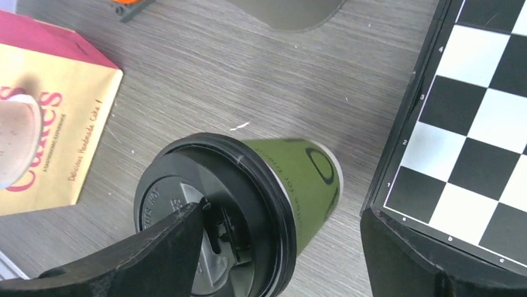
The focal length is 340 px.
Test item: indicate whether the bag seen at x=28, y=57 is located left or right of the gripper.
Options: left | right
left
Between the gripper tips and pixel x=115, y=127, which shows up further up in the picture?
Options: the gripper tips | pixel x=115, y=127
pixel x=115, y=127
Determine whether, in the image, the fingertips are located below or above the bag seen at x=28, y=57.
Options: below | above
below
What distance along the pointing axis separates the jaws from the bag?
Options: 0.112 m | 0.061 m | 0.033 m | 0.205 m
0.205 m
